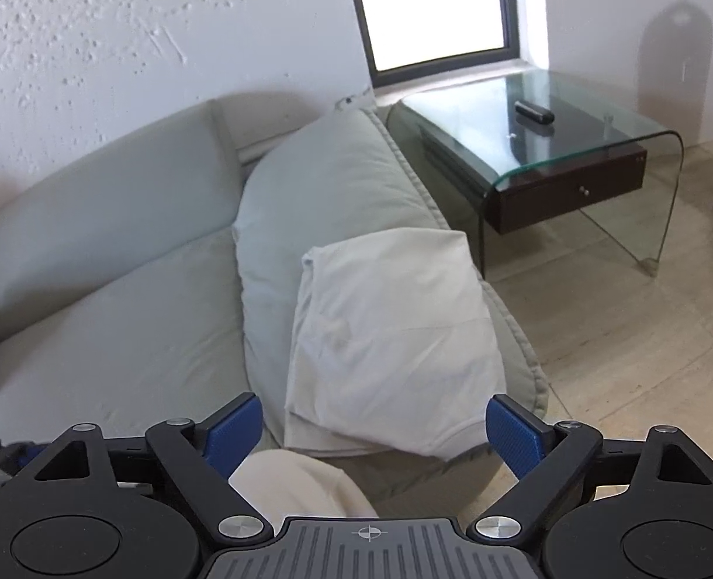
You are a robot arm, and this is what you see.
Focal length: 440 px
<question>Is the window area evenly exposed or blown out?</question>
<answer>Blown out to white</answer>
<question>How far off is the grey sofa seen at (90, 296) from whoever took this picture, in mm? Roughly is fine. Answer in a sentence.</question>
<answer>The grey sofa seen at (90, 296) lies at roughly 829mm from the camera.</answer>
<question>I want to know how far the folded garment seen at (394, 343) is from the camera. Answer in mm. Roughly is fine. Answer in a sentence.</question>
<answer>Seen from the camera, the folded garment seen at (394, 343) lies at a depth of 450mm.</answer>
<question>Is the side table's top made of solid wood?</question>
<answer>No, the side table's top is clear glass.</answer>
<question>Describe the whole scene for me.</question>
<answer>A gripper with blue pads is held over a pale grey-green sofa, where a folded white cloth item lies on a cushion. Beside the sofa, a curved glass side table with a dark drawer holds a small dark object. Behind them are white walls and a bright window, and the floor is light tan.</answer>
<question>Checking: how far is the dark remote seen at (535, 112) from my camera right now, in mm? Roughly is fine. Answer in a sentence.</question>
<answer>The dark remote seen at (535, 112) appears at a camera distance of 761mm.</answer>
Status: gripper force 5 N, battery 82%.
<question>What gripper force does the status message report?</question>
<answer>5 N</answer>
